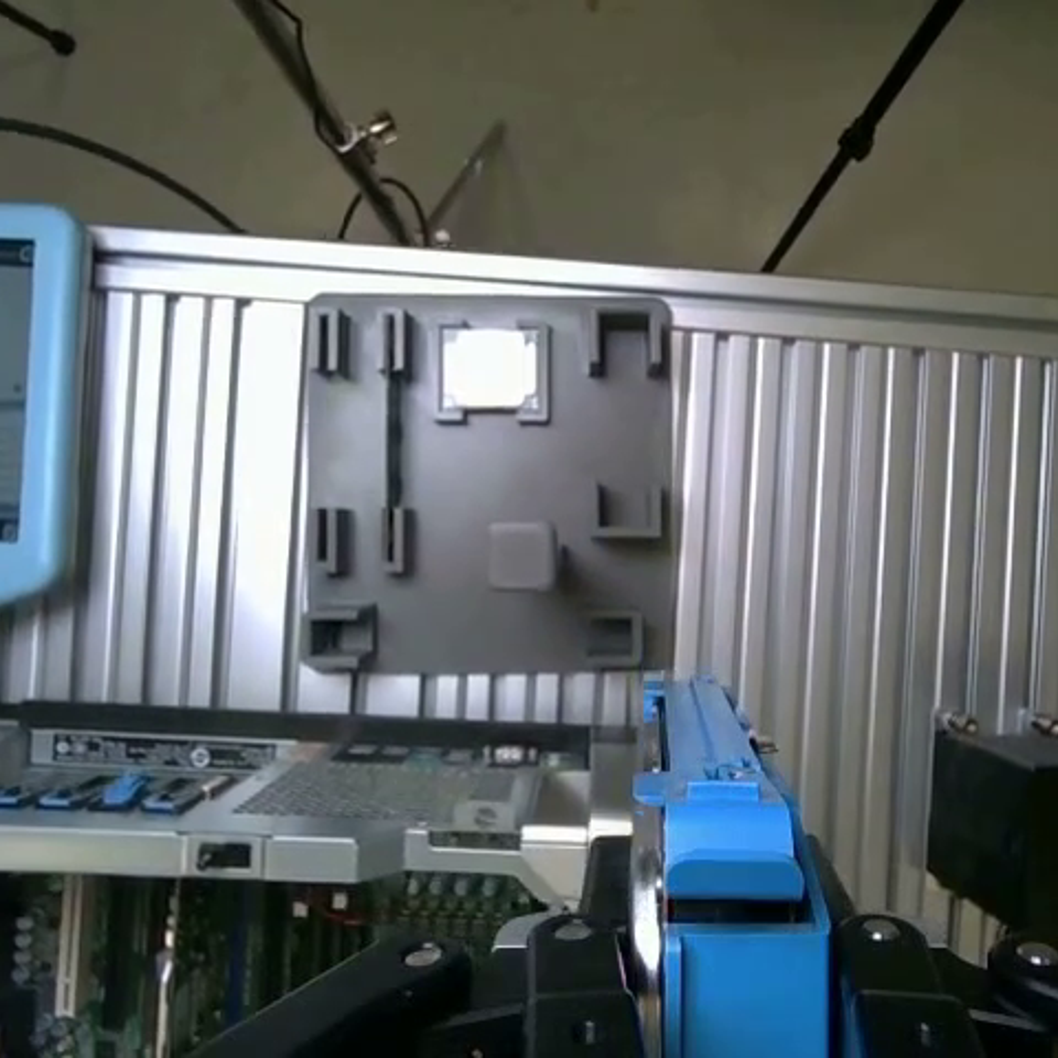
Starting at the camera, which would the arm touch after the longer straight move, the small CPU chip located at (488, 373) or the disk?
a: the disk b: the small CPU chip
b: the small CPU chip
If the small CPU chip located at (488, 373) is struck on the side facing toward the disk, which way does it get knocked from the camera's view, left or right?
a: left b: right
a: left
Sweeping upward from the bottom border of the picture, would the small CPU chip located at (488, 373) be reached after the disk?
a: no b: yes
b: yes
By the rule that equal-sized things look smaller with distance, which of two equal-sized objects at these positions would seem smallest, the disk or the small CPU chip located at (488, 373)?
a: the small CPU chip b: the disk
a: the small CPU chip
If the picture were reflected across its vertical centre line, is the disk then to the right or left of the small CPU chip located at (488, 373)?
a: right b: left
b: left
